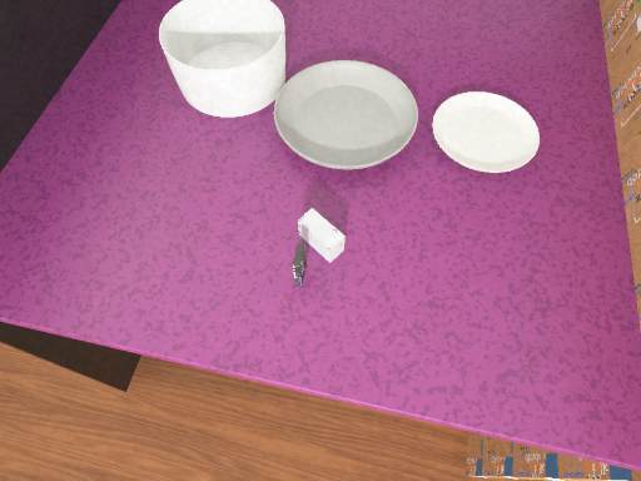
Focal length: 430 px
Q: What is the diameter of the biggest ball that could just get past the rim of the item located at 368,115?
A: 26 cm.
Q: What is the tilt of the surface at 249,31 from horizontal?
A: 85 degrees.
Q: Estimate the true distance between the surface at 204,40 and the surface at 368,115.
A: 39 cm.
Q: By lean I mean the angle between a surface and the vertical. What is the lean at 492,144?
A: 90 degrees.
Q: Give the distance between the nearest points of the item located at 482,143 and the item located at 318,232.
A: 26 cm.
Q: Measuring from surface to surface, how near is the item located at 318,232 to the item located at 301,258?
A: 3 cm.
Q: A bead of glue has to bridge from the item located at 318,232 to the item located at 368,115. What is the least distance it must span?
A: 10 cm.
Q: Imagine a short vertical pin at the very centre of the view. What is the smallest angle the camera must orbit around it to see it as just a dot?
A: 28 degrees.
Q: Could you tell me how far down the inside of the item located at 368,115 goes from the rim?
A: 3 cm.
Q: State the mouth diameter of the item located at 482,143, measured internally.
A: 19 cm.
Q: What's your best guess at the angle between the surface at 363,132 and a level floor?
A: 0 degrees.
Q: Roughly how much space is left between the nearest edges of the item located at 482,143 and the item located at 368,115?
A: 3 cm.
